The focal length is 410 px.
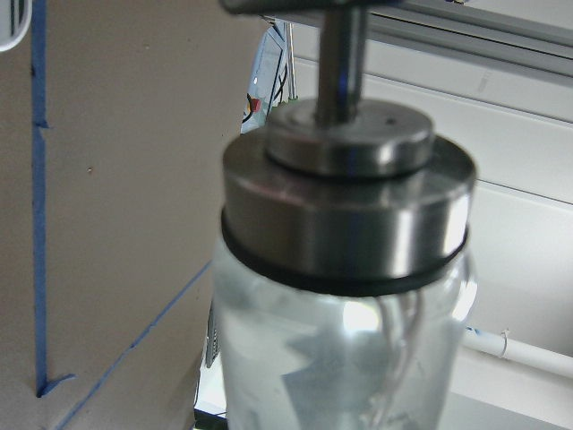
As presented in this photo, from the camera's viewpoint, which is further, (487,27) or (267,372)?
(487,27)

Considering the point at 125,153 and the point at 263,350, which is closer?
the point at 263,350

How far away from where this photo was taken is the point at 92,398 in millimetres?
403

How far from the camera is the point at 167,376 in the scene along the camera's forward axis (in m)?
0.621

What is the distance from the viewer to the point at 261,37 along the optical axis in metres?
0.597

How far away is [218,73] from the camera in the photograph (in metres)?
0.483

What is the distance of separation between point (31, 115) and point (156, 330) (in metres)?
0.352

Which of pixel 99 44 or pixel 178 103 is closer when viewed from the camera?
pixel 99 44

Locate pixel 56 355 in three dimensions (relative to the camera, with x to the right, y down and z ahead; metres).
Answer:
(-0.181, 0.111, 0.323)

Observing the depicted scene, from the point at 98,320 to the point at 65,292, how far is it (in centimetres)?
6.9

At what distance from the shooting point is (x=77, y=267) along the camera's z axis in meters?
0.317

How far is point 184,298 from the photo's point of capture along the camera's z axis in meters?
0.598

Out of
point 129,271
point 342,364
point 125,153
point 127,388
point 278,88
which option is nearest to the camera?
point 342,364

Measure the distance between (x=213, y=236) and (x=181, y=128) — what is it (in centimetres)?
25.9

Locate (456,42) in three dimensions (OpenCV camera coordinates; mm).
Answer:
(207, -211, 509)

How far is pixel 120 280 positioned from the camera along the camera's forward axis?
391 mm

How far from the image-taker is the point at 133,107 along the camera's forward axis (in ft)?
1.088

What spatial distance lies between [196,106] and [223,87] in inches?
3.01

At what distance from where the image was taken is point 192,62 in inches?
16.13

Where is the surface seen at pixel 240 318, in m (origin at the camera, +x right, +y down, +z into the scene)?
(-0.031, 0.069, 0.273)

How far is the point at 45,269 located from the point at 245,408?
164 mm

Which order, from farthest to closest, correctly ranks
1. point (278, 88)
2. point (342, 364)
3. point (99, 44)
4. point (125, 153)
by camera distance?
1. point (278, 88)
2. point (125, 153)
3. point (99, 44)
4. point (342, 364)

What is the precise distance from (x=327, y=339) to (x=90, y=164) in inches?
8.08
